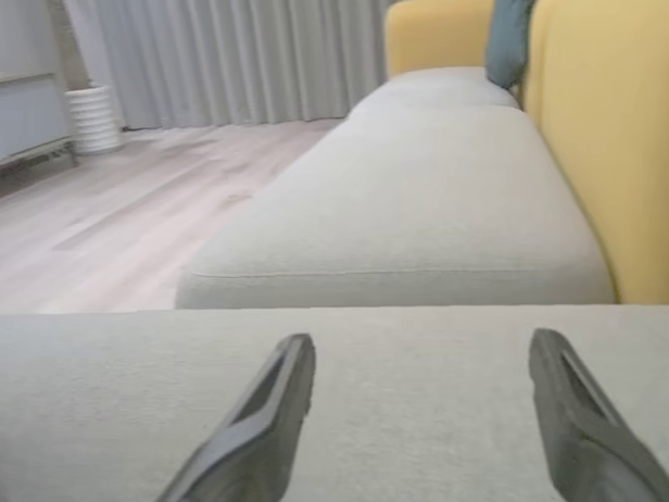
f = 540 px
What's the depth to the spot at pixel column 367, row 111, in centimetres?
The spot at pixel column 367, row 111 sits about 167.9cm away.
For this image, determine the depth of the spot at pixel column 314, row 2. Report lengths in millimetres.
Looks like 3674mm.
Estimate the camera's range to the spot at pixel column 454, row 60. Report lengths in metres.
2.703m, roughly.
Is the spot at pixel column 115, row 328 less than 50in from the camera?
Yes.
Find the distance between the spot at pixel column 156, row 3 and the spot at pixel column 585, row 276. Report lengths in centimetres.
That's roughly 396.1cm.
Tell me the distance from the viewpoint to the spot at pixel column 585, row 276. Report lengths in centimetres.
Approximately 59.5cm.
